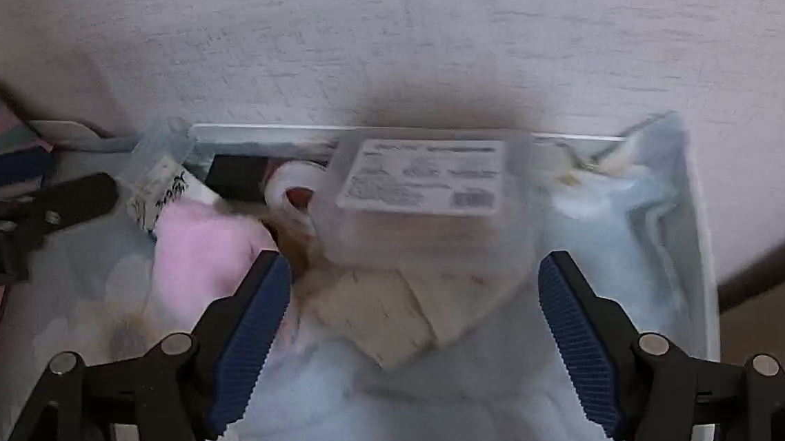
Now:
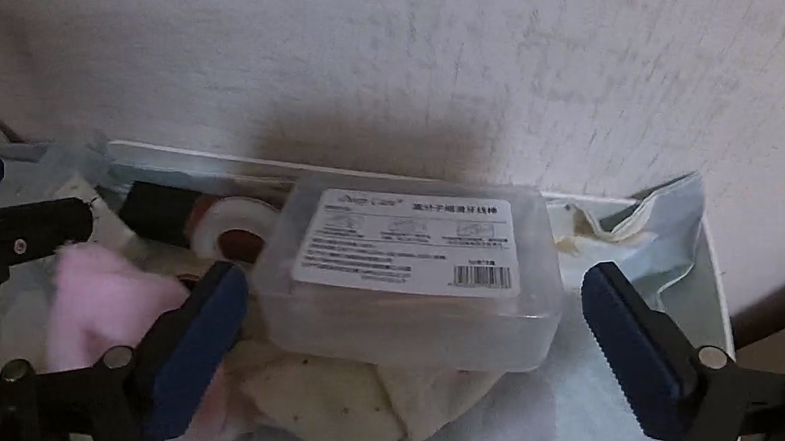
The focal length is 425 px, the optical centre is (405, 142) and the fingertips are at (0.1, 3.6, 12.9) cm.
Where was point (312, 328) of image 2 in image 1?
[354, 249]
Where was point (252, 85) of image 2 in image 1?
[301, 70]
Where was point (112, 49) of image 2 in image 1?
[177, 57]
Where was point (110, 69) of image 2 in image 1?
[180, 71]
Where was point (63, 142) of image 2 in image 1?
[151, 132]
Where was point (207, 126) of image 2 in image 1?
[270, 104]
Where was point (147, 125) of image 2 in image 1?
[221, 109]
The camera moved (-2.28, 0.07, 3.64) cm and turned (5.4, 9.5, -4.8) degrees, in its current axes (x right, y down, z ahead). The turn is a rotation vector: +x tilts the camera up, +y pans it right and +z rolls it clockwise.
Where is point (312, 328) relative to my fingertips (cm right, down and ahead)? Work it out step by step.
Same point in image 1: (354, 249)
Lens distortion: too large to triangulate
Depth by eye ≈ 9.8 cm
Right of the camera ≈ -2.4 cm
Down from the camera ≈ 4.7 cm
Offset = (right, down, depth) - fingertips = (-2.4, 4.7, 9.8) - (0.1, 3.6, 12.9) = (-2.5, 1.1, -3.1) cm
Would closing now pinch that exact spot? maybe
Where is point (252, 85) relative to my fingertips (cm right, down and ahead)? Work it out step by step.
Same point in image 1: (301, 70)
Lens distortion: too large to triangulate
Depth by eye ≈ 16.7 cm
Right of the camera ≈ -6.4 cm
Down from the camera ≈ -2.4 cm
Offset = (right, down, depth) - fingertips = (-6.4, -2.4, 16.7) - (0.1, 3.6, 12.9) = (-6.5, -6.0, 3.8) cm
Would closing now pinch that exact spot? no
